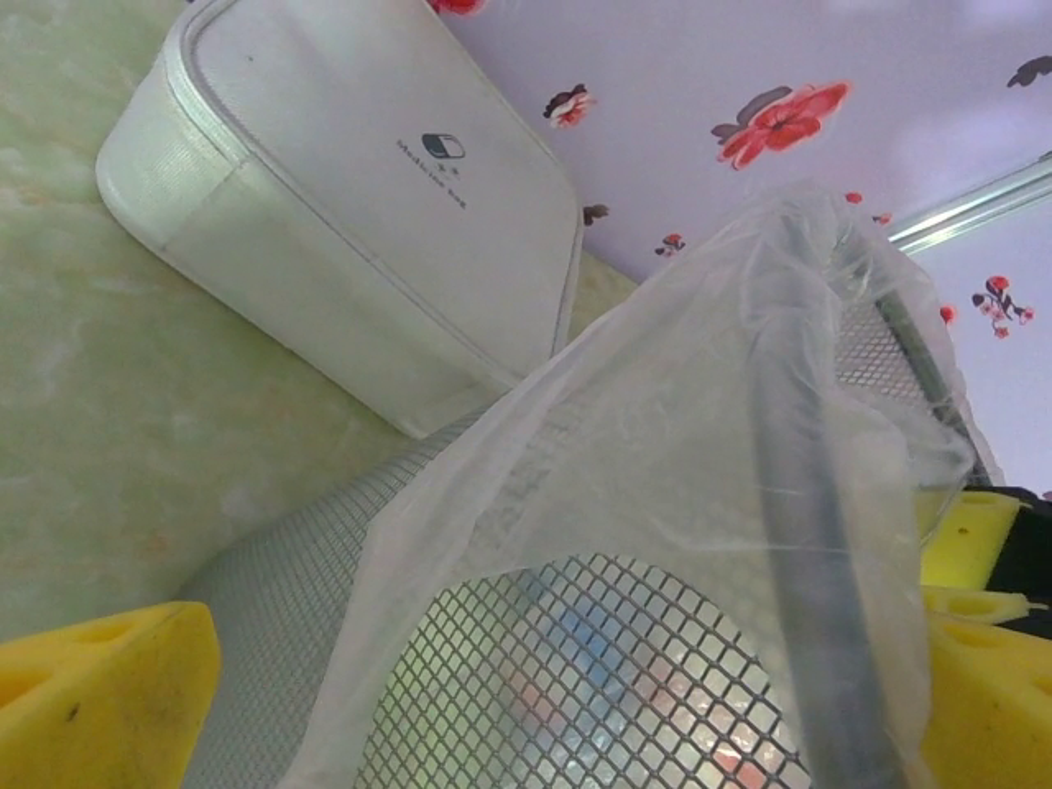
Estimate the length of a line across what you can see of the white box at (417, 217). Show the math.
Physical size ≈ 25.8 cm
Edges: (167, 39), (566, 323)
Apparent size = √((566 - 167)² + (323 - 39)²) = 490 px
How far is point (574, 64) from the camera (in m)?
0.503
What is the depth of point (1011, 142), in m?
0.653
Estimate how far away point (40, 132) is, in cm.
29.9
